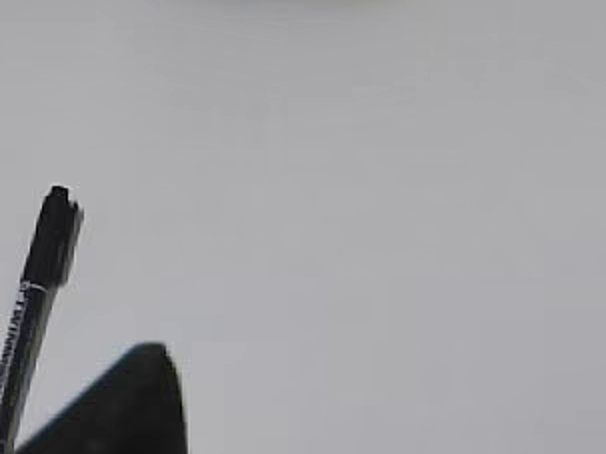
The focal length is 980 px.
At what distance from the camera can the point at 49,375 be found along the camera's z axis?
37.7 cm

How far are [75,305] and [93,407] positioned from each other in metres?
0.299

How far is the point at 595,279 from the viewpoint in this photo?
0.389 meters

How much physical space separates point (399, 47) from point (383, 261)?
12.5 centimetres

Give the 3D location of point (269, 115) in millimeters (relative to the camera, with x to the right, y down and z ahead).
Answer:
(-15, -51, 448)

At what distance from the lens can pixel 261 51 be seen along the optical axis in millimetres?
473

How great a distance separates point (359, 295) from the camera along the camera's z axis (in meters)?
0.390

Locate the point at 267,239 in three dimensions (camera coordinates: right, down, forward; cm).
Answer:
(-1.5, 0.5, 40.8)

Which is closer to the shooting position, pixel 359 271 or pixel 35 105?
pixel 359 271

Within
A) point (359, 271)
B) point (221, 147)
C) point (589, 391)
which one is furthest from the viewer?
point (221, 147)

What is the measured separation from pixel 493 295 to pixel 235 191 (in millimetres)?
119

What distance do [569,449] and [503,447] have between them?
0.024 m

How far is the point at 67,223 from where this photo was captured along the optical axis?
0.410 metres

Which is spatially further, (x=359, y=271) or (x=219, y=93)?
(x=219, y=93)

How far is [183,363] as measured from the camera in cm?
37.7

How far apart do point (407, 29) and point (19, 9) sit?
187mm

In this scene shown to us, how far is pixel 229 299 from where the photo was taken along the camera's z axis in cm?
39.2

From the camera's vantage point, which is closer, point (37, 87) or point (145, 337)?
point (145, 337)

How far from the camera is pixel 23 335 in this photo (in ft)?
1.245

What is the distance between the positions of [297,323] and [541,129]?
0.484 feet

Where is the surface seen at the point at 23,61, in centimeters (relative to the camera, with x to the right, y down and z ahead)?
(-12.8, -7.7, 47.3)

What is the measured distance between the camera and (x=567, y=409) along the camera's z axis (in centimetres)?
35.6

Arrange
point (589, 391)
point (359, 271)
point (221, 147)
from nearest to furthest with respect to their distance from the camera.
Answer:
point (589, 391) < point (359, 271) < point (221, 147)
